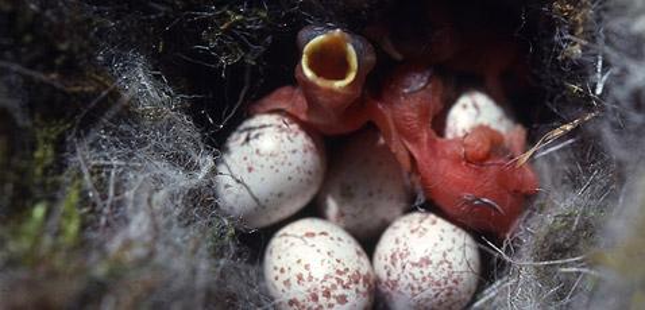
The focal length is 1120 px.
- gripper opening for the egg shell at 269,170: 1.3 cm
